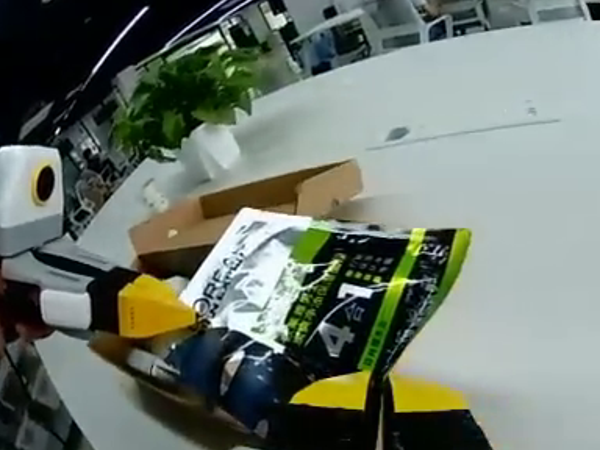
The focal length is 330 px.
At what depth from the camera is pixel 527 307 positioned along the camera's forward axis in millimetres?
200

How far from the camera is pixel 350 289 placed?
14.7cm

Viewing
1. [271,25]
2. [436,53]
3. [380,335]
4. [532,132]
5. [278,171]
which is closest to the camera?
[380,335]

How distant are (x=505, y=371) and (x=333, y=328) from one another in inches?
5.54

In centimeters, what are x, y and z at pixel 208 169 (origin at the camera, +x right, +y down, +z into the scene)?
(-22.1, -12.8, 75.6)

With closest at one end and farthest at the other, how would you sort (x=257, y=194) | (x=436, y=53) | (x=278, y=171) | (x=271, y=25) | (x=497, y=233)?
(x=497, y=233)
(x=257, y=194)
(x=278, y=171)
(x=436, y=53)
(x=271, y=25)

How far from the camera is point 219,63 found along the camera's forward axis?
2.113 ft

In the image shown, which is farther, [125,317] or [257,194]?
[257,194]

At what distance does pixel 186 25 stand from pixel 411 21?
5268mm

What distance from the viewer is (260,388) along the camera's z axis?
14.3 centimetres

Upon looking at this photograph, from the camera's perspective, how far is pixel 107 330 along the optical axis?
158mm

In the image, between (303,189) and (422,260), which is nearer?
(422,260)

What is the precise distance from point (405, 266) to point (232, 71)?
662mm

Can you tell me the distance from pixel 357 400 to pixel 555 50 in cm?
76.2

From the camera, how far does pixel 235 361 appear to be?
0.155 metres

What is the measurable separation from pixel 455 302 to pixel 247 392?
0.182 m

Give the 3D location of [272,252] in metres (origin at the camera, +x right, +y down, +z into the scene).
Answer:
(-0.016, 0.016, 0.192)

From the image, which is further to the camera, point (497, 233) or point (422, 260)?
point (497, 233)

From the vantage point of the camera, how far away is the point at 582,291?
17.7cm

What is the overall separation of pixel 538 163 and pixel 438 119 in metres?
0.205

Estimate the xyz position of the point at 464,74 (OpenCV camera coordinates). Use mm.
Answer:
(318, -308, 551)

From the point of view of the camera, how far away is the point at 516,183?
29.1 centimetres

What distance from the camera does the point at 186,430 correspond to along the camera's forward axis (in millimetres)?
285
